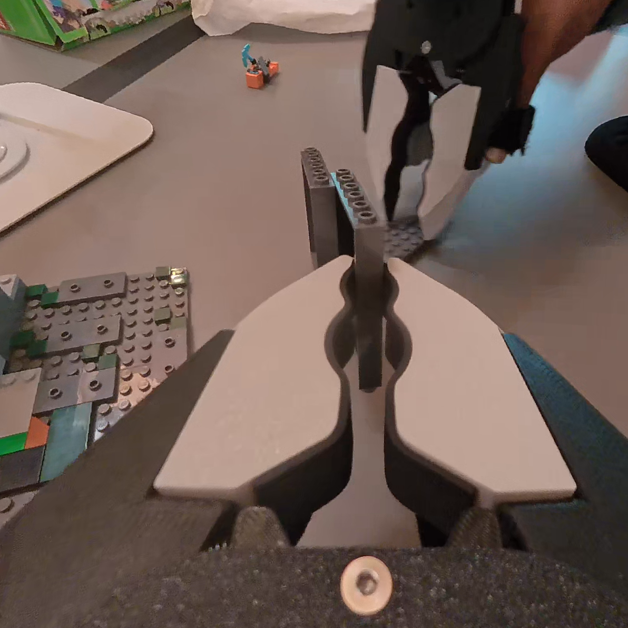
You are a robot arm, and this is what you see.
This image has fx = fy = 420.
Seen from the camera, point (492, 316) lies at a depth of 0.236m.
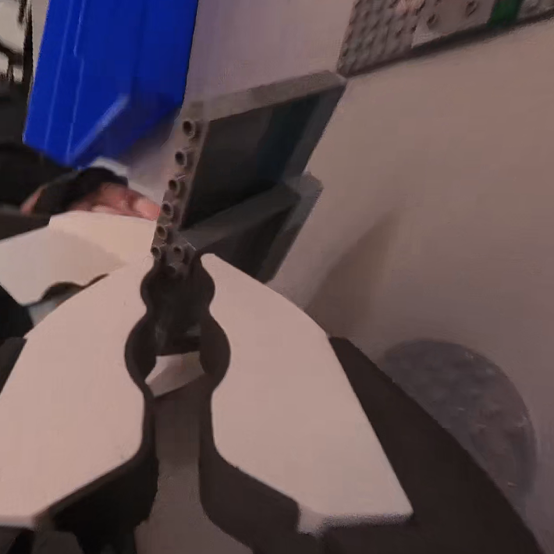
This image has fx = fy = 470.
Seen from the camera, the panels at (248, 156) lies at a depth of 0.130m.
